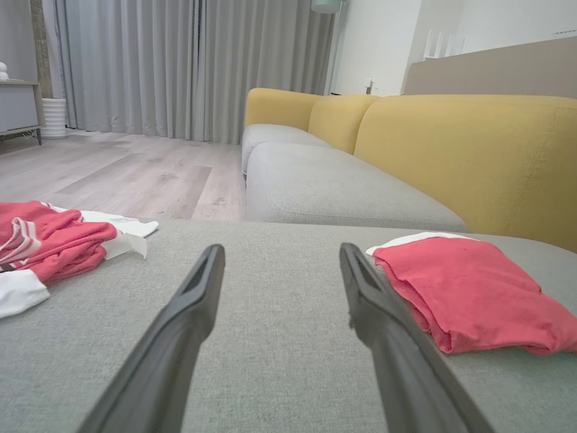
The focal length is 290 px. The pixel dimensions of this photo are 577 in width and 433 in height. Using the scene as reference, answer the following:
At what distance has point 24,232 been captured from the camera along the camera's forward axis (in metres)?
0.289

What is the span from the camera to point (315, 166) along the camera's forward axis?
3.374 ft

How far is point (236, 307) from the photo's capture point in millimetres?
275

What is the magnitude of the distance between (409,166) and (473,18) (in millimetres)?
1219

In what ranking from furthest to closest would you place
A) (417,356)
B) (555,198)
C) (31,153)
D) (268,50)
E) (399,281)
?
(268,50)
(31,153)
(555,198)
(399,281)
(417,356)

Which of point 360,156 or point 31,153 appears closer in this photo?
point 360,156

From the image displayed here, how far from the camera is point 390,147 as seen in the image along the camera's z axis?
4.441 feet

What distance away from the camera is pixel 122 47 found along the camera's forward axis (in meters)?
3.195

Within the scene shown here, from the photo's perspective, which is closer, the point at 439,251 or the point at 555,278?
the point at 439,251

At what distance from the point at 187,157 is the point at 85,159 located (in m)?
0.792

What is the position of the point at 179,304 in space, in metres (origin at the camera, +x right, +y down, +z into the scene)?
(-0.028, 0.022, 0.073)

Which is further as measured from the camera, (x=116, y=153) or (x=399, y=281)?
(x=116, y=153)

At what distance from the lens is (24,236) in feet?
0.920

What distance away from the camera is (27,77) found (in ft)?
8.643

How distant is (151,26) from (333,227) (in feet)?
12.231

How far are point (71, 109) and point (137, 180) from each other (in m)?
2.327

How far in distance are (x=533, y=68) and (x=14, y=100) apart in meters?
3.081

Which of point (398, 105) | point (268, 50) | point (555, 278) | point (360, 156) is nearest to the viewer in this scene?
point (555, 278)

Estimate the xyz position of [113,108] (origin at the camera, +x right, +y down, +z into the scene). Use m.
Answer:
(-2.031, -1.260, 3.374)

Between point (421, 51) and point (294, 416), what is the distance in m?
2.158

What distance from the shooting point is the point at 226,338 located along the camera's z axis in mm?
239

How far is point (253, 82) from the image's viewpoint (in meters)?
3.528

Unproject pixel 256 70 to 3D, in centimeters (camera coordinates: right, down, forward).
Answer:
(-37.7, -172.0, 349.6)
